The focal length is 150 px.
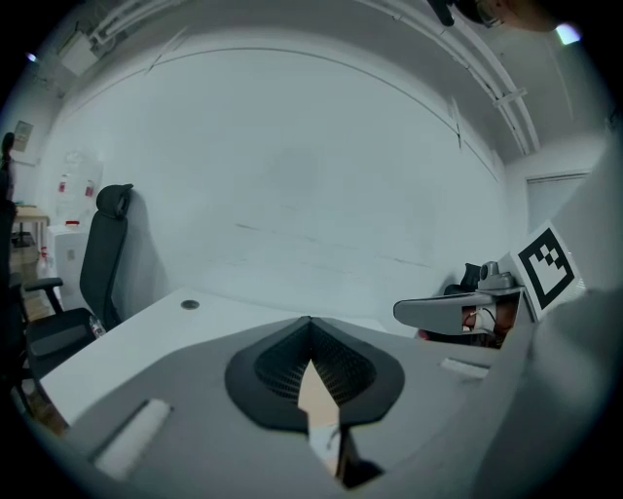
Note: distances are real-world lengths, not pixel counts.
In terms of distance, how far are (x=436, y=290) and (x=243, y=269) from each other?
1.10 m

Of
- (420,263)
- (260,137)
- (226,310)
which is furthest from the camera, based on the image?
(420,263)

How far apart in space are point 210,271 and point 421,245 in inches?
41.09

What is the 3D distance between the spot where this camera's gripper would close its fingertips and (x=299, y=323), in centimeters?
2.2

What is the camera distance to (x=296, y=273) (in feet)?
1.96

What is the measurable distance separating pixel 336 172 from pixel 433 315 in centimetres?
61.4

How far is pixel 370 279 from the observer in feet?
2.15

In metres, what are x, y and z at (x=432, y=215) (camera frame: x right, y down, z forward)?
(0.696, -0.172, 0.690)

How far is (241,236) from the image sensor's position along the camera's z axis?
553mm

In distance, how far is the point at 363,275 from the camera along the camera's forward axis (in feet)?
2.12

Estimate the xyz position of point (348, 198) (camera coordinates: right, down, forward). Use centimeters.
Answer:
(16.4, -20.6, 60.6)

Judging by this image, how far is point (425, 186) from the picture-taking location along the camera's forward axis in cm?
66.7

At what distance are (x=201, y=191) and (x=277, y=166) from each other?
13.41 inches

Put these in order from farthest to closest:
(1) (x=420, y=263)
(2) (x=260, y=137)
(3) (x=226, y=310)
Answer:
(1) (x=420, y=263)
(2) (x=260, y=137)
(3) (x=226, y=310)

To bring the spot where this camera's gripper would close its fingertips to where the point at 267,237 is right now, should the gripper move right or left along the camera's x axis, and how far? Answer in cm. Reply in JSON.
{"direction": "left", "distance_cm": 18.2}

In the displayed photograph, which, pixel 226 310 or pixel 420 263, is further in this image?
pixel 420 263

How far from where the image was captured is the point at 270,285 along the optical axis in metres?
0.59

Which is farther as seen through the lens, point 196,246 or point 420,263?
point 420,263

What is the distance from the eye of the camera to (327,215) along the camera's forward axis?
0.60 meters

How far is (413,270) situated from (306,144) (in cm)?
81.7

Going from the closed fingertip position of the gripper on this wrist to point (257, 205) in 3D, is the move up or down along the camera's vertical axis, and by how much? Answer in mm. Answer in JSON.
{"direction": "up", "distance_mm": 215}

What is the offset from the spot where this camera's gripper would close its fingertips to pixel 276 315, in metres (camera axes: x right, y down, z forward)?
(-0.141, 0.219, 0.427)

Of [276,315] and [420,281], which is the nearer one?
[276,315]

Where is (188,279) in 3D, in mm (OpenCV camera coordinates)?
(-538, 147, 527)

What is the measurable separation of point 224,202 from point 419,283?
105.3 cm

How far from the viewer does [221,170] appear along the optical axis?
20.21 inches

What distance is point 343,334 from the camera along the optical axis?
0.241ft
